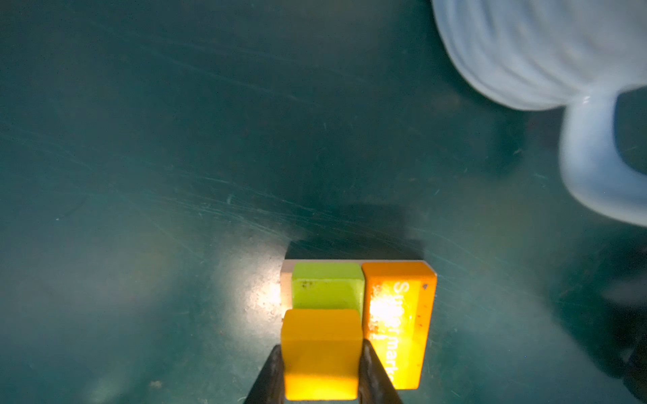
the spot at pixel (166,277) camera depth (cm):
12.3
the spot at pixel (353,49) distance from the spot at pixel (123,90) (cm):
9.9
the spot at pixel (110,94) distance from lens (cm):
9.7
